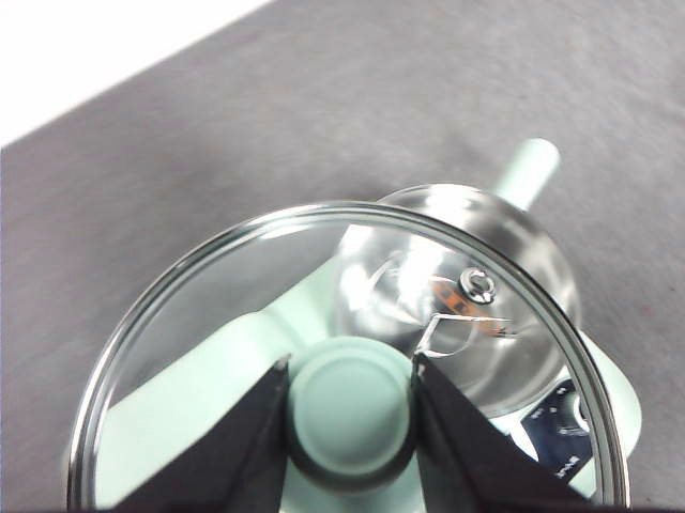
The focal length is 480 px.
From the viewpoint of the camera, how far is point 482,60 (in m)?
0.57

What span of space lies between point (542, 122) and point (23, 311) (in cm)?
54.8

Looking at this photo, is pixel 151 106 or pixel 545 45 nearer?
pixel 151 106

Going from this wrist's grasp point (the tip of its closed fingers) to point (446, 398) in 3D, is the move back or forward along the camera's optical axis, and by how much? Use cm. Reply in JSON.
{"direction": "back", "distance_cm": 2.7}

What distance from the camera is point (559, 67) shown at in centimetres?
57.2

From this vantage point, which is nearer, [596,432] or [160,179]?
[596,432]

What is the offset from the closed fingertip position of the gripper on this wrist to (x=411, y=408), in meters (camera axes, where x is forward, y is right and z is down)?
(-0.019, 0.012, 0.003)

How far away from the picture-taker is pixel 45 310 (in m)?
0.43

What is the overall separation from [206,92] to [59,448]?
1.205 feet

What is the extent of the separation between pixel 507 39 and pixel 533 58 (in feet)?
0.13

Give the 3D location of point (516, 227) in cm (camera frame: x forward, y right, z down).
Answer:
(32.3, 11.0, -2.0)

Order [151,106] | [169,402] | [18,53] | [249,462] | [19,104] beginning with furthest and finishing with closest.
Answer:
[151,106] → [19,104] → [18,53] → [169,402] → [249,462]

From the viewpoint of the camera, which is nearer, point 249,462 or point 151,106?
point 249,462

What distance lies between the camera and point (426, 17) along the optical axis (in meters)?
0.59

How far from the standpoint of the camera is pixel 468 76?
22.02 inches

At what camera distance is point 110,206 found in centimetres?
47.0

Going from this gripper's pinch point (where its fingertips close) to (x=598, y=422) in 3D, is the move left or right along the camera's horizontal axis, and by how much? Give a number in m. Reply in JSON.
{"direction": "right", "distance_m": 0.071}

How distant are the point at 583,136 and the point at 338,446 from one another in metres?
0.54

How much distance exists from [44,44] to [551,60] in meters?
0.53

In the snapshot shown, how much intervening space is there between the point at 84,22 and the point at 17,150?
0.483ft

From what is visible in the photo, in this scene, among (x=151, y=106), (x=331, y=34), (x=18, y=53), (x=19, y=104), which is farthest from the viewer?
(x=331, y=34)

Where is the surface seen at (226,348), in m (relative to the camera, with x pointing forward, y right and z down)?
(0.337, -0.086, 0.064)

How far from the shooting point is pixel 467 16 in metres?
0.59

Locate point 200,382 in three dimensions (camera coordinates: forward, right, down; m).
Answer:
(0.327, -0.101, 0.084)

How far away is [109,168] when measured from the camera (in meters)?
0.49

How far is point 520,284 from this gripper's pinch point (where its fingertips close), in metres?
0.07

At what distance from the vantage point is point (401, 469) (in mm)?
100
